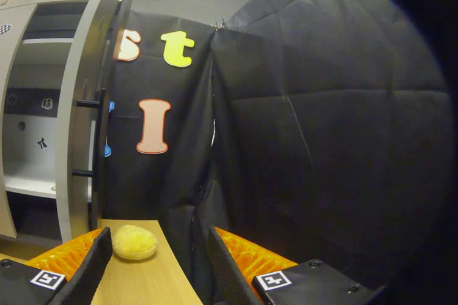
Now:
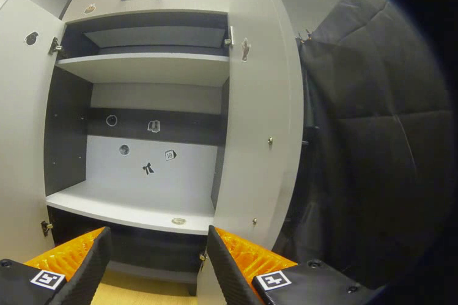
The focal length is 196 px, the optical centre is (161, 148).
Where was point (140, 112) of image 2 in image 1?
[35, 91]
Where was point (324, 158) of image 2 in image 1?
[221, 137]
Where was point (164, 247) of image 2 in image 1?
hidden
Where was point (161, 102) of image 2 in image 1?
[55, 81]
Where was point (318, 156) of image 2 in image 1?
[216, 136]
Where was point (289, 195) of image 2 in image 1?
[65, 140]
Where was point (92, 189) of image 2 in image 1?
out of view
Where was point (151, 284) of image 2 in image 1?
hidden
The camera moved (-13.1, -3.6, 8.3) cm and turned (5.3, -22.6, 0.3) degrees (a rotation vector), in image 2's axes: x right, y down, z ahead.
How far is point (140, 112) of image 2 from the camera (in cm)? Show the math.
Same point in image 1: (35, 91)
Lens distortion: too large to triangulate
Depth by eye: about 71.9 cm
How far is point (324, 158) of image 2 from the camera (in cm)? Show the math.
Same point in image 1: (221, 137)
Lens distortion: too large to triangulate
Depth by eye: about 73.4 cm
